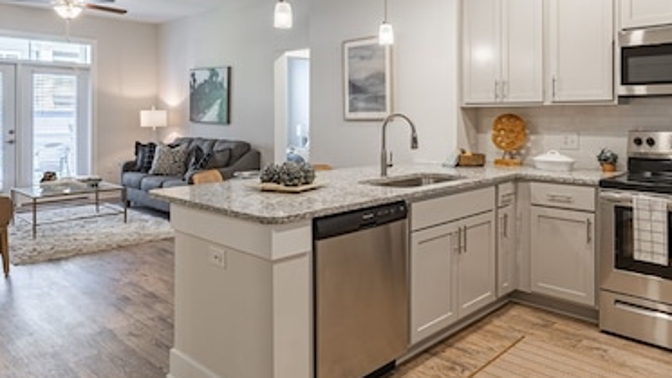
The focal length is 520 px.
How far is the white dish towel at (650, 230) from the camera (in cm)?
287.7
